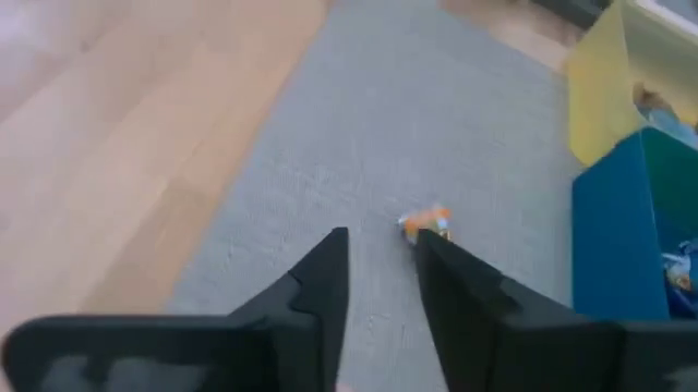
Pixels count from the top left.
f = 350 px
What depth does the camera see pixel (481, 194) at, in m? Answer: around 0.275 m
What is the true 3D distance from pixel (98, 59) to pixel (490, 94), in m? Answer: around 0.311 m
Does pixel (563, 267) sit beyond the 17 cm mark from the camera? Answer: yes
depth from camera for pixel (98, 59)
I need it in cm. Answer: around 22.6 cm
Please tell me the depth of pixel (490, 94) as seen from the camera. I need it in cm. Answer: around 33.1 cm
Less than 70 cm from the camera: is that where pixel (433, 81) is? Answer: yes
